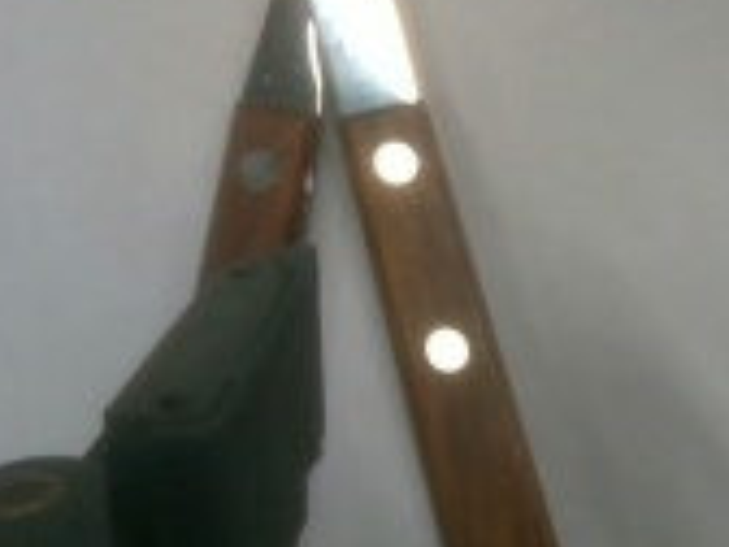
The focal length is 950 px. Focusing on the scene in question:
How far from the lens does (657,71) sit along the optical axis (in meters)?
0.142

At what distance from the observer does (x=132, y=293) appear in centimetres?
15.0

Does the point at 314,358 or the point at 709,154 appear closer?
the point at 314,358

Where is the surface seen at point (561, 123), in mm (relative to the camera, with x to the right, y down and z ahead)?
(31, -23, 143)

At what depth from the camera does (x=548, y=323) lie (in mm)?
139

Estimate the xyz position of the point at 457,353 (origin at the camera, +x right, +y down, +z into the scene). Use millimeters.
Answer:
(13, 11, 130)

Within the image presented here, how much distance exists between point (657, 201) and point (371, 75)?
47mm

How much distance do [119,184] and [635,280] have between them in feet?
0.267

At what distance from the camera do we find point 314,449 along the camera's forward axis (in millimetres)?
99

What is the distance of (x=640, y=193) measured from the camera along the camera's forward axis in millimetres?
140

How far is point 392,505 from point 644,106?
0.234ft

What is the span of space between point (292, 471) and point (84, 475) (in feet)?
0.081

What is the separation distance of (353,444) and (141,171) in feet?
0.179

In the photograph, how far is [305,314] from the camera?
9.7 centimetres

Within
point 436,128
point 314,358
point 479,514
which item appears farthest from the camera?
point 436,128

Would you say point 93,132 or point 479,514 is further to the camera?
point 93,132

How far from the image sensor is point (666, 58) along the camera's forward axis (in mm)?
142

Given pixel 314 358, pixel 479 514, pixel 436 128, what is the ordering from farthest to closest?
pixel 436 128 → pixel 479 514 → pixel 314 358

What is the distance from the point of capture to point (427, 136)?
0.450 ft

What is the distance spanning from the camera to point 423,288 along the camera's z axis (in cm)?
13.2

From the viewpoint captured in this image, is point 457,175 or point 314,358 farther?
point 457,175

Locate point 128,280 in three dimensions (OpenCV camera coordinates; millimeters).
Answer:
(-36, 1, 151)
